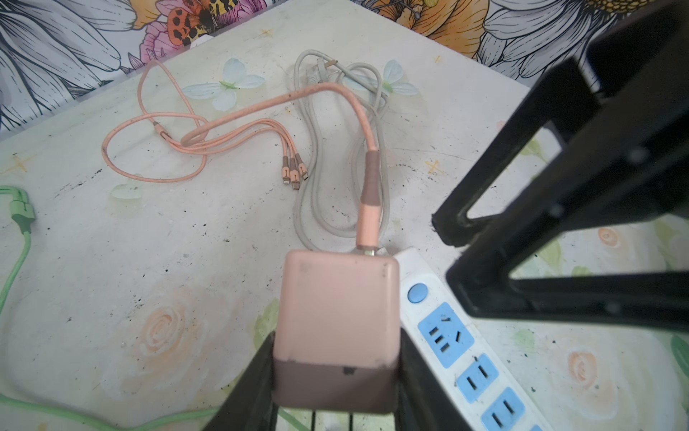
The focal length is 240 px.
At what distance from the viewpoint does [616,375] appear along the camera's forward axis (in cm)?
21.1

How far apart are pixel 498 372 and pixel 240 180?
0.296 meters

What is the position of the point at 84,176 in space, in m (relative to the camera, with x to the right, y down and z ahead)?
(-0.288, -0.032, 0.276)

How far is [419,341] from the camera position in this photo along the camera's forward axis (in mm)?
190

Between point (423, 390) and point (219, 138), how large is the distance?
0.313m

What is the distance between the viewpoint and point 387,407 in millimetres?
74

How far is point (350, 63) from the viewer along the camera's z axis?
0.405 metres

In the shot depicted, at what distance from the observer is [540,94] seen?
0.095 metres

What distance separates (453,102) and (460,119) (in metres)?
0.034

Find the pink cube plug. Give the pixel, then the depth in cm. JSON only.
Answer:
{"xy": [336, 317], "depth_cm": 7.7}

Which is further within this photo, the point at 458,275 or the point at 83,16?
the point at 83,16

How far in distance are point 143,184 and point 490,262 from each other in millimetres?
338

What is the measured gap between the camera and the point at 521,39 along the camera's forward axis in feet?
1.414

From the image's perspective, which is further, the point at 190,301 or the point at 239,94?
the point at 239,94

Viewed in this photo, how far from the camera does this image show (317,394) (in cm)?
7.4

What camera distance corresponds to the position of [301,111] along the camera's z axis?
0.344 meters

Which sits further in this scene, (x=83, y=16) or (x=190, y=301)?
(x=83, y=16)

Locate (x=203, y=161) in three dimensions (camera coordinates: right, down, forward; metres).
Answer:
(-0.161, -0.052, 0.295)
